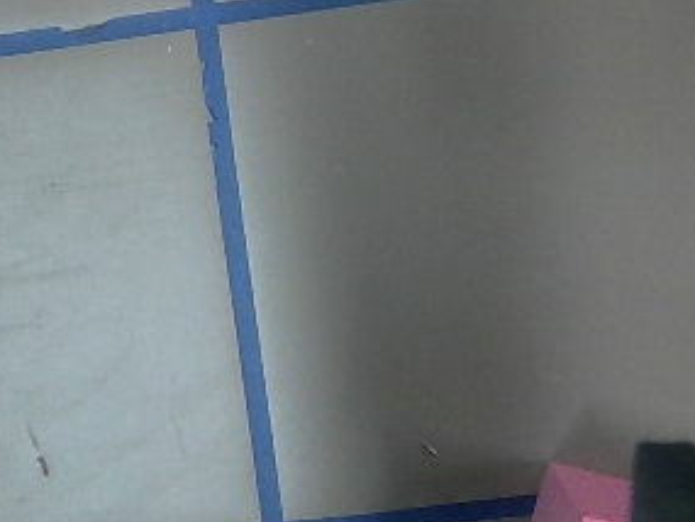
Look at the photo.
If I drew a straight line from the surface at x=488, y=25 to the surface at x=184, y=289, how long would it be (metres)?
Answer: roughly 0.175 m
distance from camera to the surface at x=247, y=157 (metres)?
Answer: Looks like 0.498 m.
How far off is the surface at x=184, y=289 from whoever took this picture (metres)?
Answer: 0.508 m, roughly.
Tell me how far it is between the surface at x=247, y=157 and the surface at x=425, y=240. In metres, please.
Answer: About 0.086 m, straight-line.
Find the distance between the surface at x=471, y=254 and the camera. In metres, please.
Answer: 0.512 m.
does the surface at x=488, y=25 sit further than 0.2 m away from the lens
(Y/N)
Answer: Y.
